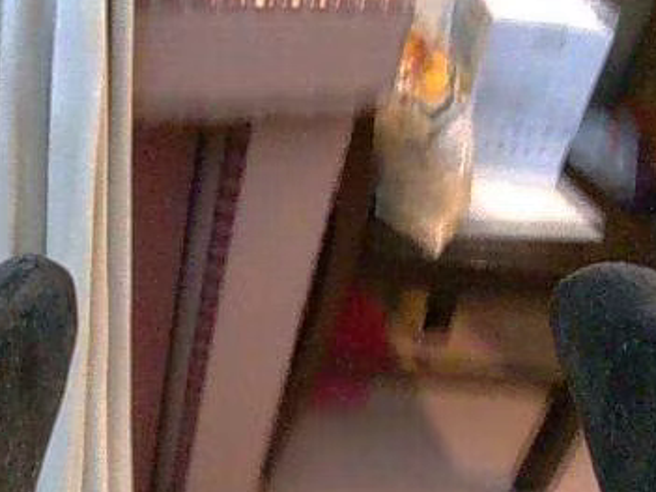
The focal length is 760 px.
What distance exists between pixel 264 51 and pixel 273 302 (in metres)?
0.242

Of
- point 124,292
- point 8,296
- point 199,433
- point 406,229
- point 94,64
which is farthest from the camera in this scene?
point 406,229

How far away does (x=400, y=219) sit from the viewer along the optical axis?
0.794 meters

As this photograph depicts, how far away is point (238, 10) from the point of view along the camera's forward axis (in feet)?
1.369

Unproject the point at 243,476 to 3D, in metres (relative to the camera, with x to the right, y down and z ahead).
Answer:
(-0.087, 0.235, 0.762)

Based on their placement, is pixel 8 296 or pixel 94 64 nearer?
pixel 8 296

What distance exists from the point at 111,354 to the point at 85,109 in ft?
0.530

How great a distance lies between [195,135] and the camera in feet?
1.651

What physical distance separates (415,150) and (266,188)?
27.4 centimetres

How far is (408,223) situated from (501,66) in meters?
0.234

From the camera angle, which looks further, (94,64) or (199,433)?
(199,433)

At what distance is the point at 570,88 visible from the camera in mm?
914

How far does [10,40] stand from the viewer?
1.081 ft

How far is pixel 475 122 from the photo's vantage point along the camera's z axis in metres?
0.910

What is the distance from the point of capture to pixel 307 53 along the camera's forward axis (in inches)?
18.18

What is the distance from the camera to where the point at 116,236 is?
396mm

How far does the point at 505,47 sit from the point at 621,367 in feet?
2.751

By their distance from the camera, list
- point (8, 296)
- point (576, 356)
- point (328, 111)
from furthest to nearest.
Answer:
1. point (328, 111)
2. point (576, 356)
3. point (8, 296)

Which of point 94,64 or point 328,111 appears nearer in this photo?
point 94,64

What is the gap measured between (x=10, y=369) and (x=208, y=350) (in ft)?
1.798

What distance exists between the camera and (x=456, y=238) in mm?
824

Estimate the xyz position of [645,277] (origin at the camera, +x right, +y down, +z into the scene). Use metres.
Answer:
(0.038, 0.004, 0.096)

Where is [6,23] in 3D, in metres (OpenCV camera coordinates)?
(-0.146, -0.101, 0.327)
